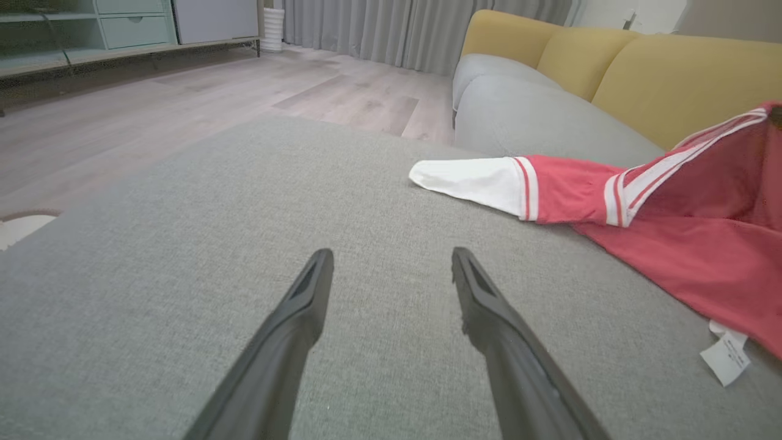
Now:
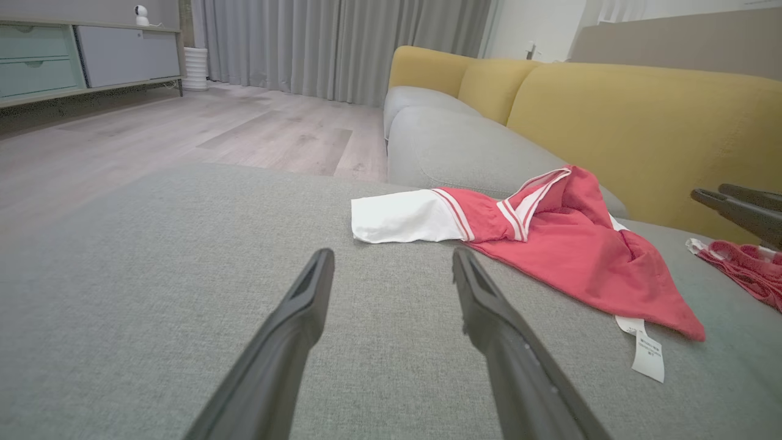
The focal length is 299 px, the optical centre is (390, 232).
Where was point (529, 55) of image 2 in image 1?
[627, 24]
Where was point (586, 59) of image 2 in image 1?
[697, 32]
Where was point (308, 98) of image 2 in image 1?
[377, 64]
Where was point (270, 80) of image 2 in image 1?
[341, 44]
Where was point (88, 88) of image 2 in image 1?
[179, 44]
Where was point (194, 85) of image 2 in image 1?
[270, 47]
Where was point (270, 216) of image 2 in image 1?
[356, 169]
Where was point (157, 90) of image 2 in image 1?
[237, 50]
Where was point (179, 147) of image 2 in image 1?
[256, 106]
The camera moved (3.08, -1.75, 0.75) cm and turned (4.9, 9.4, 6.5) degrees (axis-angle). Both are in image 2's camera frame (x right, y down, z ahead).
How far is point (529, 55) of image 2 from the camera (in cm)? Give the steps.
Match in image 1: (627, 24)
Lens distortion: too large to triangulate
Depth by eye ~ 209.5 cm
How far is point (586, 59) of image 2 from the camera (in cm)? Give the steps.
Match in image 1: (697, 32)
Lens distortion: too large to triangulate
Depth by eye ~ 148.6 cm
